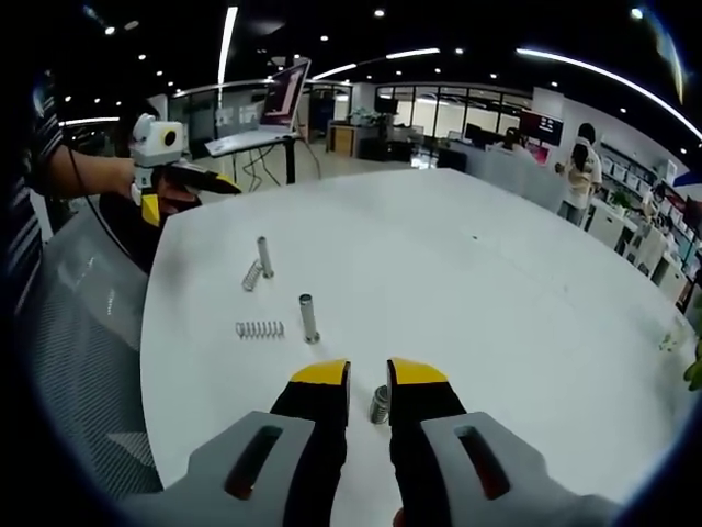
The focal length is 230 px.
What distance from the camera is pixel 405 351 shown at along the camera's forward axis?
217mm

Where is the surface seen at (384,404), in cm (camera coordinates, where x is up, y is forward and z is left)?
(-9.8, 13.5, -1.6)

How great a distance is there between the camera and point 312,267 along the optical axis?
1.072 feet

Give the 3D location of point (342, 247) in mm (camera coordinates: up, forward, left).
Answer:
(20, 375, 30)

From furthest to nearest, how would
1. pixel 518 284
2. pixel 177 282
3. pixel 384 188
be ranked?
1. pixel 384 188
2. pixel 518 284
3. pixel 177 282

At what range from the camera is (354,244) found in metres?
0.385

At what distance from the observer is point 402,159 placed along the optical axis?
510.2 cm

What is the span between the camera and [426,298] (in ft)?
0.938

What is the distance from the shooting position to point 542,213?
0.676m

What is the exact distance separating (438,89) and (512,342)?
6.451 meters

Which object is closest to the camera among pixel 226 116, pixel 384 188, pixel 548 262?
pixel 548 262

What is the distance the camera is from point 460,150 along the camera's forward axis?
13.820 ft

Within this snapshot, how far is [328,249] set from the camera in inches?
14.49

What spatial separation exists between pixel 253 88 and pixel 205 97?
50.84 inches

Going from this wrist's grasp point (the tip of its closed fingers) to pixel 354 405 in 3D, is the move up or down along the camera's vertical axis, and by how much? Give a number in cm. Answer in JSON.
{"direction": "down", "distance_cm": 6.1}

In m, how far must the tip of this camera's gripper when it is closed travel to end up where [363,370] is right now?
0.083

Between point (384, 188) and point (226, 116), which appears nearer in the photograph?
point (384, 188)

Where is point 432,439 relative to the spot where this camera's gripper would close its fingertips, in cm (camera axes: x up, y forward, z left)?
(1.1, -7.7, -1.6)

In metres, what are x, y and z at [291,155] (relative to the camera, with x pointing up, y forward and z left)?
(0.417, 0.834, 0.280)

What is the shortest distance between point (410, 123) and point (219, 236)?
6.221m

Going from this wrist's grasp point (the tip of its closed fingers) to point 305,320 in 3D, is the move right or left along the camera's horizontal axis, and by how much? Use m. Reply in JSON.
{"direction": "left", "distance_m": 0.055}

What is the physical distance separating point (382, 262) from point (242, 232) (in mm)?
271

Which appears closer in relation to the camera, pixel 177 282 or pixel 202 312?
pixel 202 312

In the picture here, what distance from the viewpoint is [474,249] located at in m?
0.397

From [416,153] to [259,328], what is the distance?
229.05 inches

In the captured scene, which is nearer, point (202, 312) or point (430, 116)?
point (202, 312)

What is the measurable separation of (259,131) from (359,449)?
966mm
